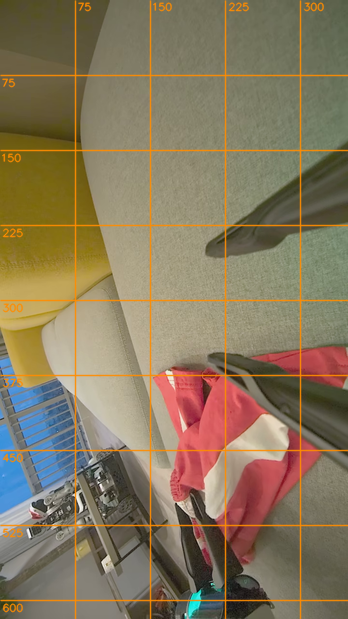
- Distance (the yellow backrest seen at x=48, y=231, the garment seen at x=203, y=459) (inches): 18.4
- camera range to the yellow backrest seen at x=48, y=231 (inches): 18.3
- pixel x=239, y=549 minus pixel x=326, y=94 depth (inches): 4.1
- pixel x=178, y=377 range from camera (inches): 9.4
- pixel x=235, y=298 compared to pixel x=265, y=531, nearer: pixel x=235, y=298
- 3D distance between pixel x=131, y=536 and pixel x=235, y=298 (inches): 120.6
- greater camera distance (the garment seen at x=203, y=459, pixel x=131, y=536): pixel x=131, y=536
